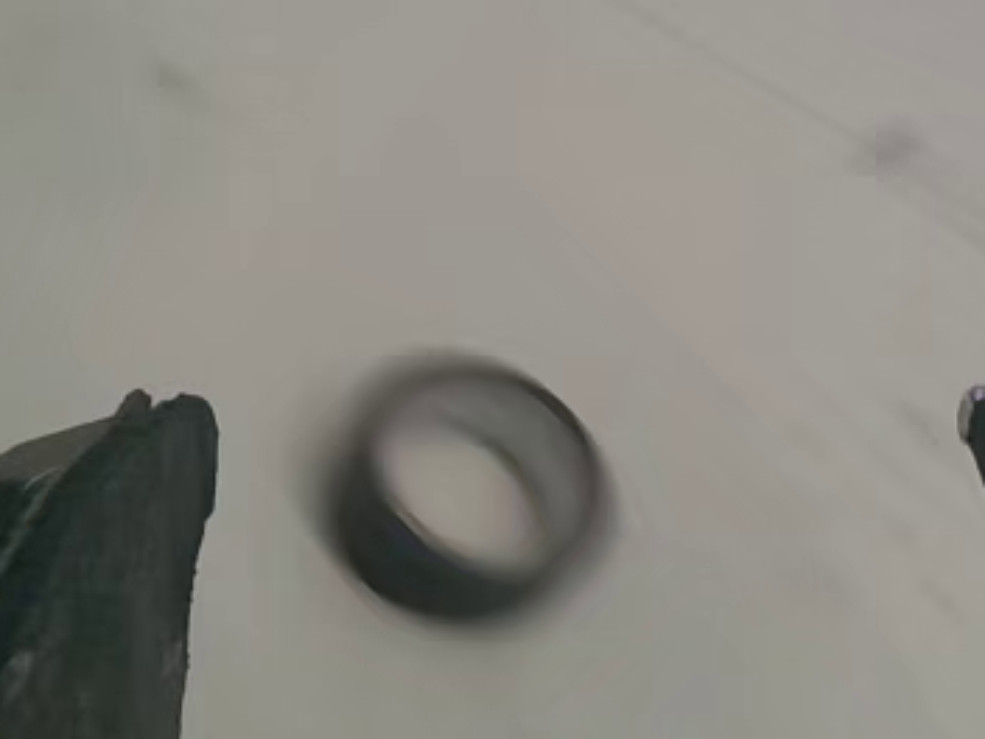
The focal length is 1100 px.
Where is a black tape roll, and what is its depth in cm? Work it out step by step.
Location: (471, 396)
Edge pixels: (351, 435), (586, 553)
Size in the image = √((586 - 351)² + (553 - 435)²) = 263 px
Actual size ≈ 5.0 cm
Distance = focal length · actual size / size in the image = 1100 · 5.0 / 263 = 20.9 cm
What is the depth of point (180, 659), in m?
0.09
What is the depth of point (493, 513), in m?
0.21
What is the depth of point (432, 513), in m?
0.20
